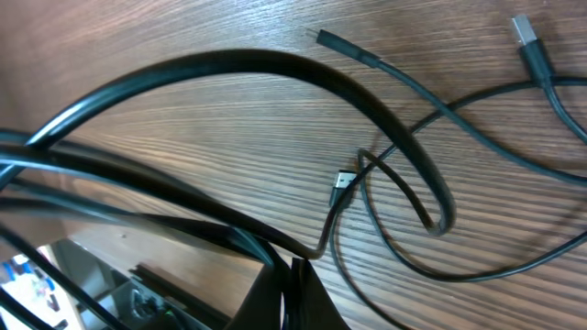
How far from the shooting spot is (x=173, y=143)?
319 millimetres

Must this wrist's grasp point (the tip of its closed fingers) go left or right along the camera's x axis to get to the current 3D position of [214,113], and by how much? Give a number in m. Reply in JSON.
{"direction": "left", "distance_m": 0.068}

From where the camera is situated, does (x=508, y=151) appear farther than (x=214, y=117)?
No

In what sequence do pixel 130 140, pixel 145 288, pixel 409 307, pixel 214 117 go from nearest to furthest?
pixel 409 307
pixel 214 117
pixel 130 140
pixel 145 288

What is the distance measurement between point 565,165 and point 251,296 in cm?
15.5

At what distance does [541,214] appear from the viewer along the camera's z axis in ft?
0.485

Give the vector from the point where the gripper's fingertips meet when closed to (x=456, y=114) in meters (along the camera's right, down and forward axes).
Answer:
(0.087, -0.061, 0.060)

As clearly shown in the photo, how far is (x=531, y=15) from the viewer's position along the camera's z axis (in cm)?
12.7

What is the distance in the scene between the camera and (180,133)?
0.306m

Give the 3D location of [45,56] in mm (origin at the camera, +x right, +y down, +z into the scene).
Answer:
(-374, -164, 449)

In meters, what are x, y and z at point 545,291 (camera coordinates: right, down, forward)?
(0.137, 0.068, 0.158)

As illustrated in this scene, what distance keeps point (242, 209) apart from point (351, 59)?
6.89 inches

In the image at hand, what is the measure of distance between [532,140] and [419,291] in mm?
121

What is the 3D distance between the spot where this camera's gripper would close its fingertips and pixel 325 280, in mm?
175

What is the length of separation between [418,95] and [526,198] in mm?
75

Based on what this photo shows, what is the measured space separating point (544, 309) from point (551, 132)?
3.92 inches

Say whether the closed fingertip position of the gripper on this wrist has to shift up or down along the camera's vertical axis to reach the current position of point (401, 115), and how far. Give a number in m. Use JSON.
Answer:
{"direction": "up", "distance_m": 0.063}

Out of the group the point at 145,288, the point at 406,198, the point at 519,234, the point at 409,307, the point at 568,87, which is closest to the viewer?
the point at 568,87

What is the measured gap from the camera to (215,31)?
0.234 metres

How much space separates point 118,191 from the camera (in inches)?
17.04

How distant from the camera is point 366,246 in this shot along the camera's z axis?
0.217m

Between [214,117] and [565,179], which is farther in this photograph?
[214,117]

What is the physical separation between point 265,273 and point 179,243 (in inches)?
13.71

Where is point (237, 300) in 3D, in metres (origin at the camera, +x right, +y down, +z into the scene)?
(-0.064, 0.162, 0.354)

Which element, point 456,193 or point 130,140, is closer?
point 456,193

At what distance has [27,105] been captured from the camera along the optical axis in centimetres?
58.3

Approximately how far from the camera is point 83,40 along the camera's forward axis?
0.363m
